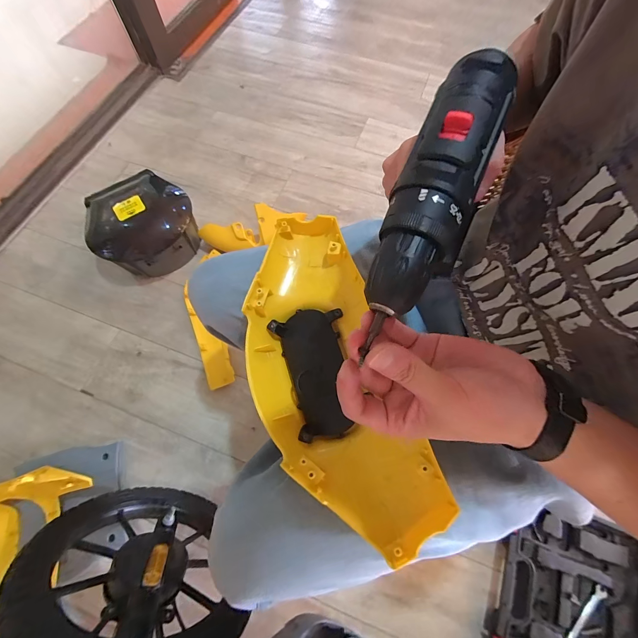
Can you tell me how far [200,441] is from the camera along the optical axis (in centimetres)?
77.6

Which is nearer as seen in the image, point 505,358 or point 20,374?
point 505,358

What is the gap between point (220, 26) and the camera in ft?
4.784

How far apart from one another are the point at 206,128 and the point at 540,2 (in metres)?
2.259

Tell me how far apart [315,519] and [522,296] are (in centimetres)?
31.3

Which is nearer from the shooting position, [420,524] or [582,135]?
[582,135]

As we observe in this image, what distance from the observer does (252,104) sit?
1.270 meters

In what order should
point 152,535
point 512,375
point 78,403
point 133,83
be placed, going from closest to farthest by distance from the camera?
1. point 512,375
2. point 152,535
3. point 78,403
4. point 133,83

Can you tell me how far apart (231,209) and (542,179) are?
974 mm

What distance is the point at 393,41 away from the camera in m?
1.461

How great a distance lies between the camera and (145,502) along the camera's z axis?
0.636m

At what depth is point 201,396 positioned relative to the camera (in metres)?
0.801

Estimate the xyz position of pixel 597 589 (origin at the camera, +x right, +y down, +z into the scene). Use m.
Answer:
(0.619, 0.602, 0.646)

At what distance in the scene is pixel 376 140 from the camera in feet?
3.995

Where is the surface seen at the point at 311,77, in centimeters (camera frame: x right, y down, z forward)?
(-3.4, -112.5, 135.3)

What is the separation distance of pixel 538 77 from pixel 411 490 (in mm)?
436

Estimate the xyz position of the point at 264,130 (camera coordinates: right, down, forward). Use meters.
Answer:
(-0.225, -0.780, 1.199)

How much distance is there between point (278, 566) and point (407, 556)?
0.392ft

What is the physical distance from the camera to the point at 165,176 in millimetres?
1076

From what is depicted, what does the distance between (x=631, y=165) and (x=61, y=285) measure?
4.039ft

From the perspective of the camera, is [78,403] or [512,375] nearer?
[512,375]

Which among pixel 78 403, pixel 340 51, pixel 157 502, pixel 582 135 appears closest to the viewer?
pixel 582 135

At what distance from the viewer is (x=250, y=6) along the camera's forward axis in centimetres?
153.0
